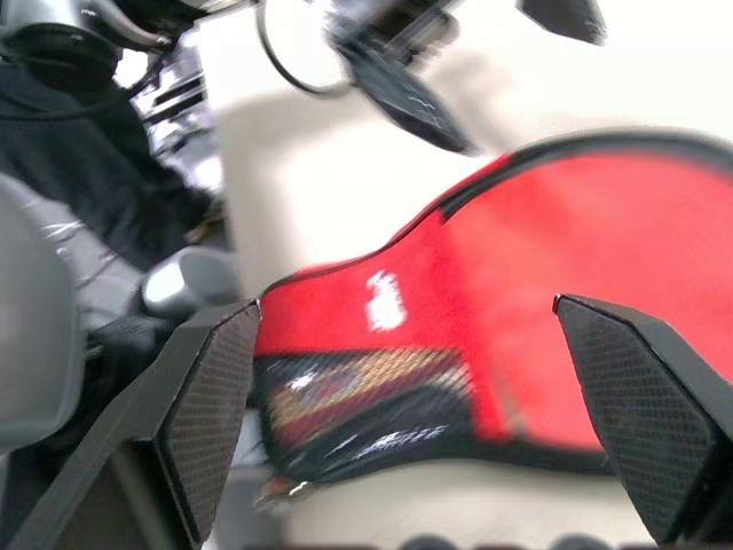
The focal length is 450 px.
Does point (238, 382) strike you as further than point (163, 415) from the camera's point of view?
Yes

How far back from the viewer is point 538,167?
0.786 feet

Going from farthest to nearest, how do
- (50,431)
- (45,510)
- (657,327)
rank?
(50,431), (657,327), (45,510)

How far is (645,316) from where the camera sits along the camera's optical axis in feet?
0.261

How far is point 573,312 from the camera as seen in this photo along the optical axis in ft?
0.327

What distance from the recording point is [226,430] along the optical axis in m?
0.081

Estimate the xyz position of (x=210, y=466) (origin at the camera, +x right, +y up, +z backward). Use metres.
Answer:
(-0.024, -0.031, -0.073)

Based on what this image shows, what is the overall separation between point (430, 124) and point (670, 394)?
168mm

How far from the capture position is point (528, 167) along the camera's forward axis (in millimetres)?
240

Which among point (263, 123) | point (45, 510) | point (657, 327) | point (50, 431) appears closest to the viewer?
point (45, 510)

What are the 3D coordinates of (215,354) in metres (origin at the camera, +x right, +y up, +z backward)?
(-0.024, -0.014, -0.076)

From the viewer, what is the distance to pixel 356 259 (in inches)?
9.84

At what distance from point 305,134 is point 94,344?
0.215m

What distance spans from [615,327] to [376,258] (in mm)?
169

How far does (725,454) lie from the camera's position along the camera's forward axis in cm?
5.7

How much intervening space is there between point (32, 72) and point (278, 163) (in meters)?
0.169

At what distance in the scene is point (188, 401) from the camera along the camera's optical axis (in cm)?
6.5

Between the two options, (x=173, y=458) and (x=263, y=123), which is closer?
(x=173, y=458)

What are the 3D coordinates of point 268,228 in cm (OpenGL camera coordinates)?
(-6.2, 3.2, -30.8)

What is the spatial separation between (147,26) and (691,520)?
1.192ft

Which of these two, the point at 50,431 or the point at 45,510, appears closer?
the point at 45,510

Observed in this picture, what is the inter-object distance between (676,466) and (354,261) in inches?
7.61

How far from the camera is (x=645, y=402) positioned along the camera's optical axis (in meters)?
0.072
